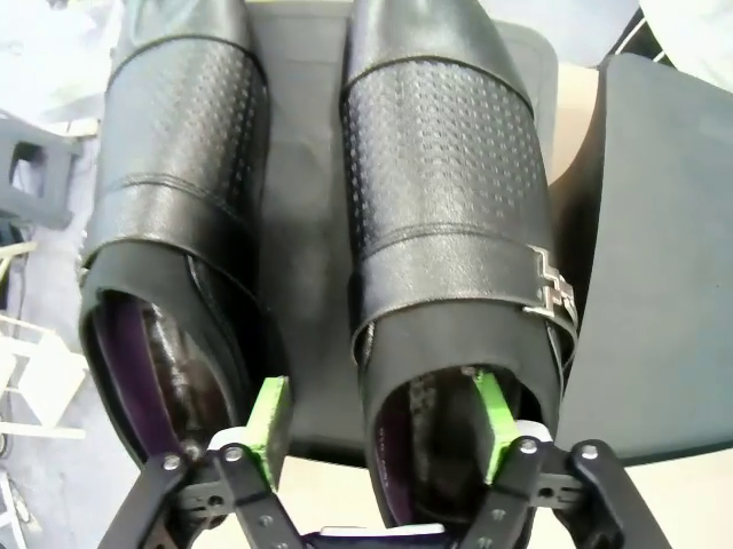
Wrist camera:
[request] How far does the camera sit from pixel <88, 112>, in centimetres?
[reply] 123.5 cm.
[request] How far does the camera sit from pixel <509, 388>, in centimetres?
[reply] 12.5 cm.
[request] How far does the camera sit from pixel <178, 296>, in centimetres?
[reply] 11.9 cm.
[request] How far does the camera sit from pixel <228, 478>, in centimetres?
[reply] 9.0 cm.
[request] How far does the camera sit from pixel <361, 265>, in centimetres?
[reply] 13.0 cm.
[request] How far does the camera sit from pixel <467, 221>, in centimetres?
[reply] 12.3 cm.
